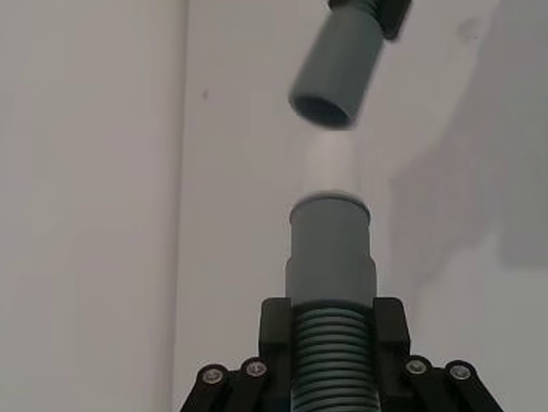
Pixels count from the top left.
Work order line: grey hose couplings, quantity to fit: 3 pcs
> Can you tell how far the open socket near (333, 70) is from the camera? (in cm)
20.4
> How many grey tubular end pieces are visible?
Two.
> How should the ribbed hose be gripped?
Hold it firmly by its end fitting without crushing the flexible ribs.
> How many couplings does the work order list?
3 pcs
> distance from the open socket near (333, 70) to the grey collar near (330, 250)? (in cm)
6.9
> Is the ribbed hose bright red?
No, the ribbed hose is a dull grey-green.
